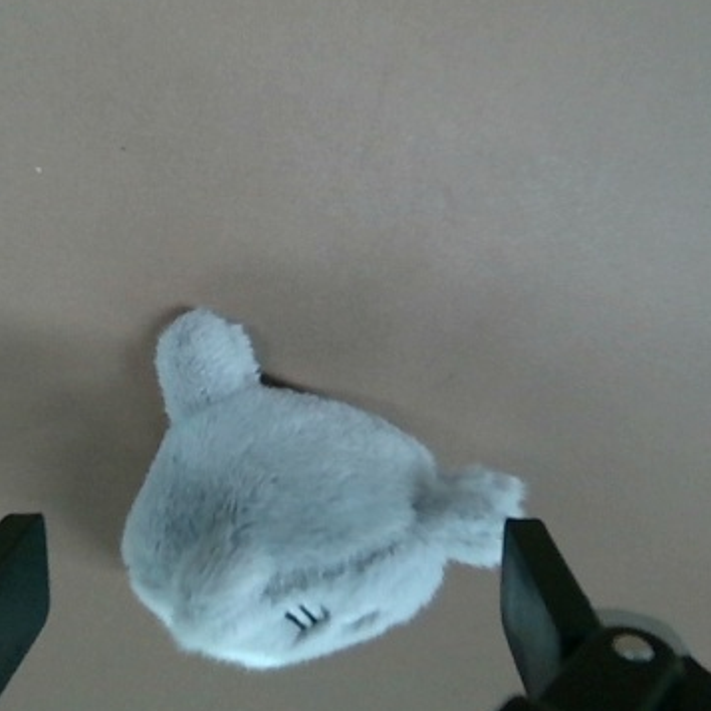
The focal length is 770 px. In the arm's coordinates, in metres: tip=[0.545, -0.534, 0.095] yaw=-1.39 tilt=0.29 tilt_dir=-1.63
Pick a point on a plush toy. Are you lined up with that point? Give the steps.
Plush toy: at (297, 528)
Where the gripper would land: (235, 472)
Error right in the picture ≈ 0.015 m
Error up in the picture ≈ -0.013 m
Picture right, in the arm's axes = (cos(yaw), sin(yaw)) = (cos(-1.39), sin(-1.39)) = (0.180, -0.984)
Picture up, in the arm's axes = (-sin(yaw), cos(yaw)) = (0.984, 0.180)
Move = error right × picture right + error up × picture up = 0.015 × (0.180, -0.984) + (-0.013) × (0.984, 0.180) = (-0.010, -0.017) m
Goal = tip + move = (0.545, -0.534) + (-0.010, -0.017) = (0.535, -0.551) m
Distance to move = √((-0.010)² + (-0.017)²) = 0.01972 m
Lined up (within 0.02 m)? 0.01972 < 0.02, so yes
